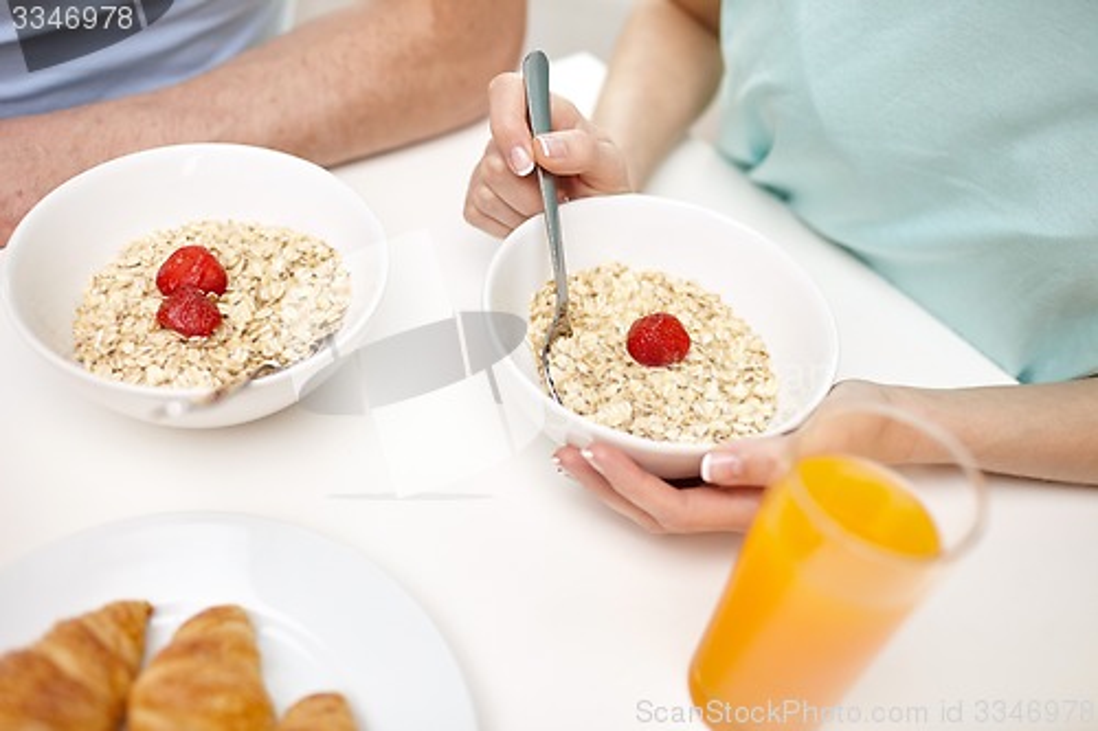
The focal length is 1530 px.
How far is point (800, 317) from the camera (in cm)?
69.9
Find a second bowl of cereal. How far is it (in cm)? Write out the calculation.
Pixel: (664, 332)
Edges: (488, 293), (835, 367)
Size in pixels = √((835 - 488)² + (367 - 293)²) = 355 px
Actual size ≈ 16.2 cm
Distance = focal length · actual size / size in pixels = 1530 · 16.2 / 355 = 69.8 cm
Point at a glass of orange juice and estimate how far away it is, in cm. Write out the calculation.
Pixel: (833, 567)
Edges: (721, 727), (932, 424)
Size in pixels = √((932 - 721)² + (727 - 424)²) = 369 px
Actual size ≈ 12.7 cm
Distance = focal length · actual size / size in pixels = 1530 · 12.7 / 369 = 52.7 cm
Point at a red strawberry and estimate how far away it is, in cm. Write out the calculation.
Pixel: (192, 271)
Edges: (157, 273), (227, 275)
Size in pixels = √((227 - 157)² + (275 - 273)²) = 70 px
Actual size ≈ 3.1 cm
Distance = focal length · actual size / size in pixels = 1530 · 3.1 / 70 = 67.8 cm
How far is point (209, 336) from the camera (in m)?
0.651
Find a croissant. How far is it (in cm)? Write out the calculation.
Pixel: (319, 714)
Edges: (279, 723), (350, 712)
Size in pixels = √((350 - 279)² + (723 - 712)²) = 72 px
Actual size ≈ 2.6 cm
Distance = focal length · actual size / size in pixels = 1530 · 2.6 / 72 = 55.2 cm
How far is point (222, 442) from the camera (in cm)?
65.3
